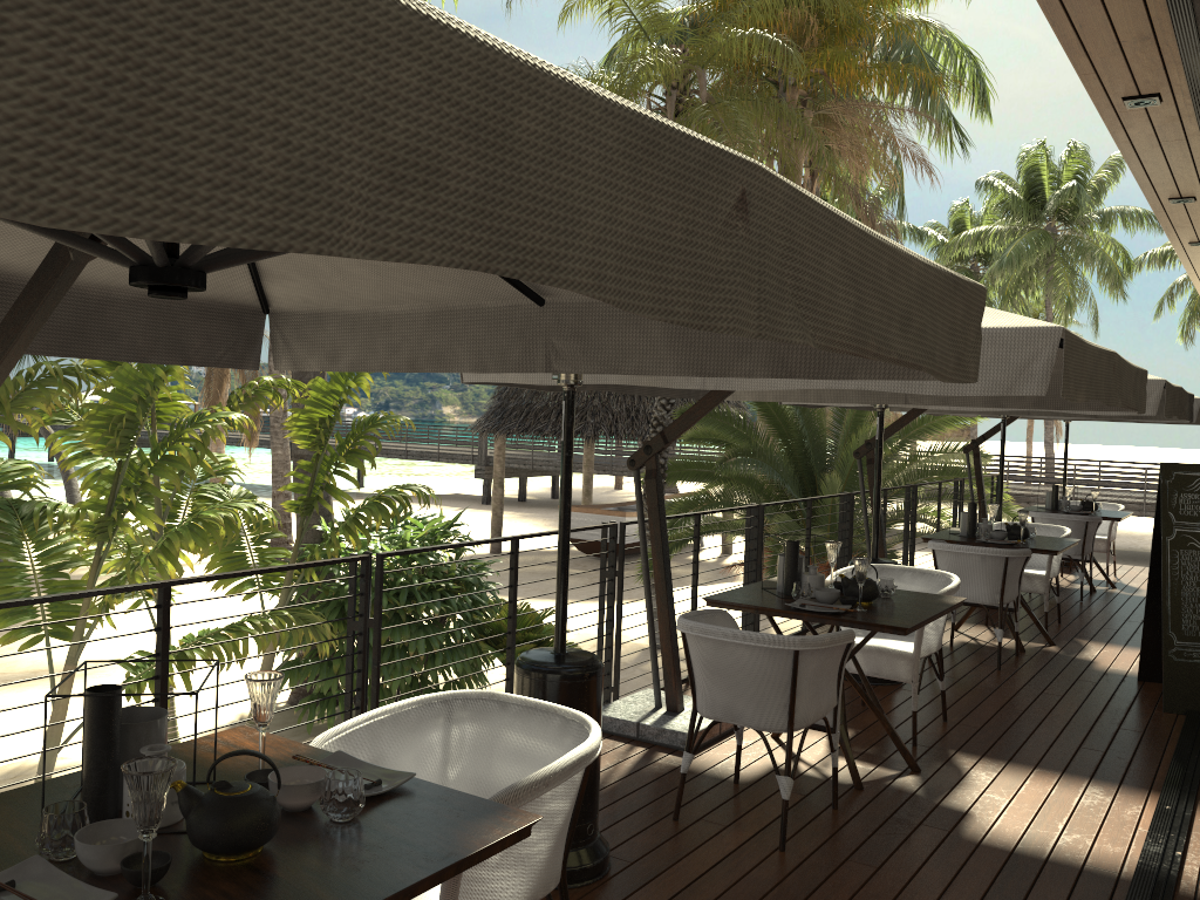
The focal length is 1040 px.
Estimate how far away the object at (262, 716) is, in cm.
220.8
